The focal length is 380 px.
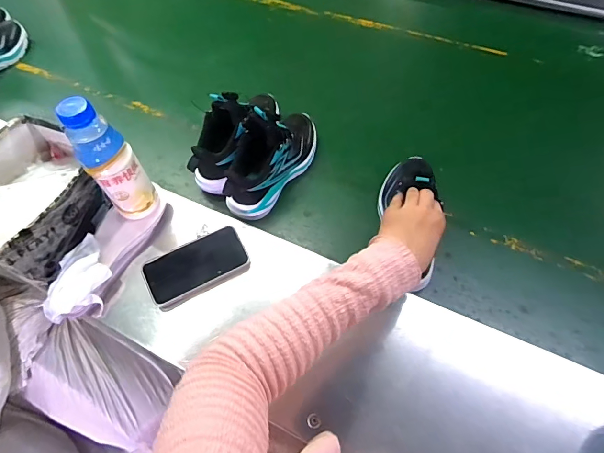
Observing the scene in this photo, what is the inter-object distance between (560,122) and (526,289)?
19.76 inches

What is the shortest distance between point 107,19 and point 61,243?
76.5 centimetres

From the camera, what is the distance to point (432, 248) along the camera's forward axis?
452 millimetres

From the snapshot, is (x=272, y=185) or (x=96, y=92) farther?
(x=96, y=92)

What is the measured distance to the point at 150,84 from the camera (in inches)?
32.80

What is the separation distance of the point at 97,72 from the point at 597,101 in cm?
109.7

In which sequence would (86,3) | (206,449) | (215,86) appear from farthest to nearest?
1. (86,3)
2. (215,86)
3. (206,449)

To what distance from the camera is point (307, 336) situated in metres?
0.382

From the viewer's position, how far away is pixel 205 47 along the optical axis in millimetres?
895

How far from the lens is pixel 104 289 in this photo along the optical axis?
0.552 metres

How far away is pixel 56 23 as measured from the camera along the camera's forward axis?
995 mm

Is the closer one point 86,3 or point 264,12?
point 264,12

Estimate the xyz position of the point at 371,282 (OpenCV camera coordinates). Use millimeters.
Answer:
(74, 60, 406)

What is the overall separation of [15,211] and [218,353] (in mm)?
423

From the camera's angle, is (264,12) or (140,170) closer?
(140,170)

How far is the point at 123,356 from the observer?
2.604 ft

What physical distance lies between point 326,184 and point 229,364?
419 millimetres

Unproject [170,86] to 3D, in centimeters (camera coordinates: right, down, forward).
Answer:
(-28.5, -30.1, 82.2)

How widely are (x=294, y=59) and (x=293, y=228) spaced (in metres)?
0.464

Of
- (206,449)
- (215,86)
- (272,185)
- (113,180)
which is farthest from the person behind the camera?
(215,86)

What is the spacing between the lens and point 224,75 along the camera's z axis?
0.845 meters

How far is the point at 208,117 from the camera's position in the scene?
64.9 centimetres

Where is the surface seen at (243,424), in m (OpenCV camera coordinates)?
(-0.045, 0.151, 0.287)
